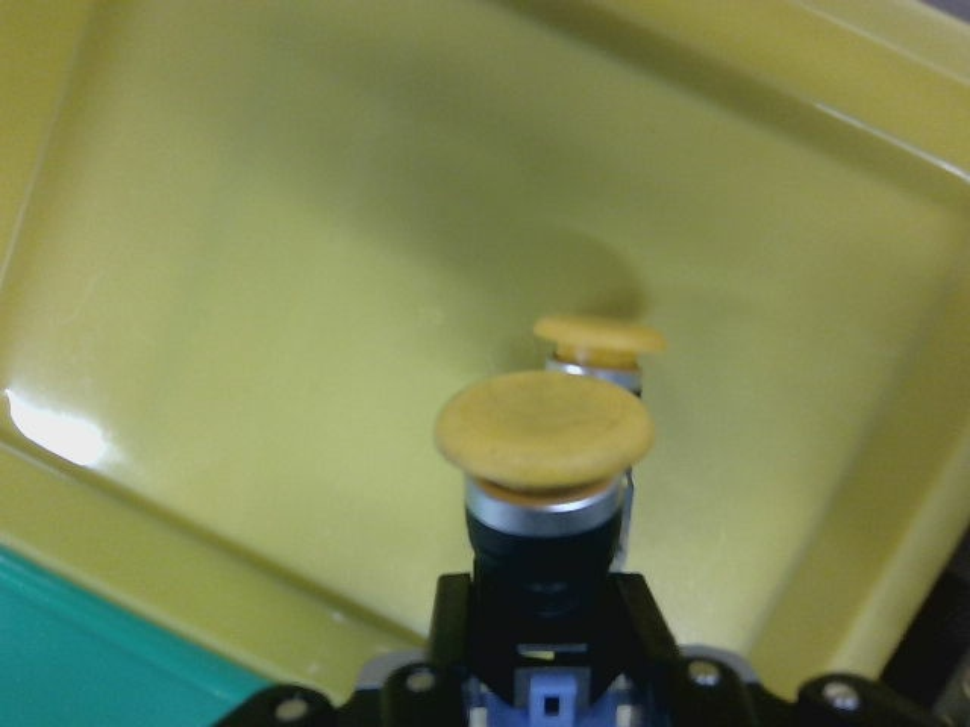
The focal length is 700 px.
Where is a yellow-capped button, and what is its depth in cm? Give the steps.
Position in the image: (537, 432)
Edges: (435, 432), (652, 432)
Size in pixels = 652 - 435 = 217 px
Physical size: about 4.1 cm
Depth = focal length * physical size / size in pixels = 700 * 4.1 / 217 = 13.2 cm
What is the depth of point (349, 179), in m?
0.229
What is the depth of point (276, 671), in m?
0.227
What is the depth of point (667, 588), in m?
0.241
